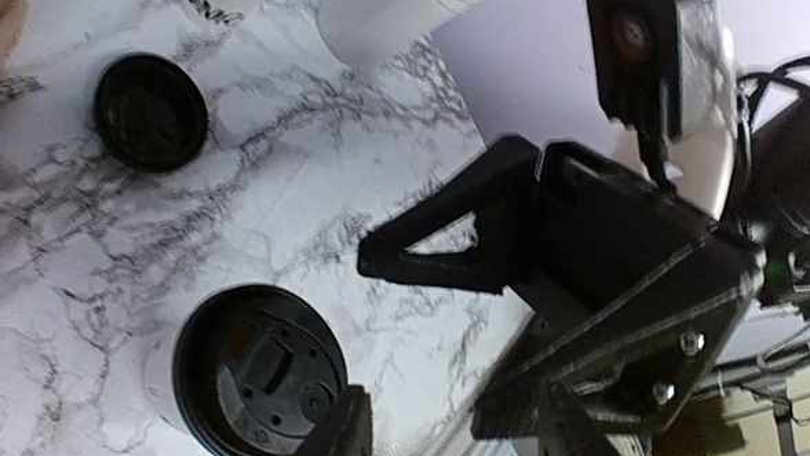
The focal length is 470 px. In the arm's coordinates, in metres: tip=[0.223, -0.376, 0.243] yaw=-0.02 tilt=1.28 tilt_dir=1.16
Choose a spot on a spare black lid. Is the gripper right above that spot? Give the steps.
Spare black lid: at (149, 109)
Where the gripper would land: (225, 411)
Offset right in the picture ≈ -0.060 m
Offset up in the picture ≈ 0.192 m
Picture right, in the arm's axes = (cos(yaw), sin(yaw)) = (cos(-0.02), sin(-0.02)) = (1.000, -0.020)
Picture up, in the arm's axes = (-sin(yaw), cos(yaw)) = (0.020, 1.000)
Move = offset right × picture right + offset up × picture up = -0.060 × (1.000, -0.020) + 0.192 × (0.020, 1.000) = (-0.056, 0.193) m
Target = tip + move = (0.223, -0.376) + (-0.056, 0.193) = (0.167, -0.183) m
Length of the move = √((-0.056)² + 0.193²) = 0.201 m
Lined up (within 0.02 m)? 0.201 ≥ 0.02, so no
